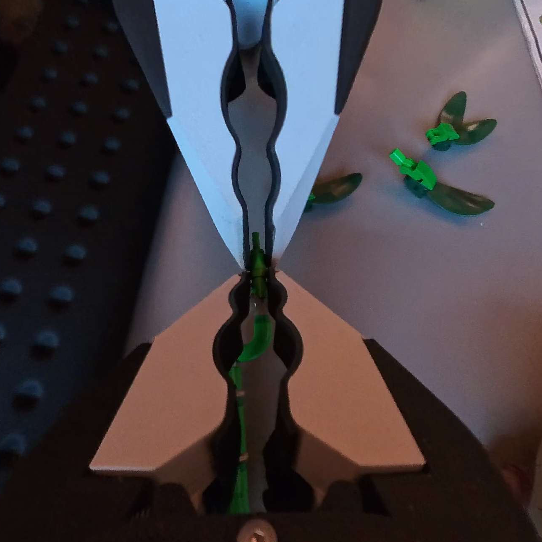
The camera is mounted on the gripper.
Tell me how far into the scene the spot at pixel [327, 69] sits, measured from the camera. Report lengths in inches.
5.1in

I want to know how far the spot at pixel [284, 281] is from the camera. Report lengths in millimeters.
124mm

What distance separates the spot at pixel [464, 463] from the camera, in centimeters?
6.2cm

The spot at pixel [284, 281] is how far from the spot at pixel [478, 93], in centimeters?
22.9cm

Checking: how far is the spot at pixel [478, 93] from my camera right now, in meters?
0.255m

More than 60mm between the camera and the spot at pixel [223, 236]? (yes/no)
Yes

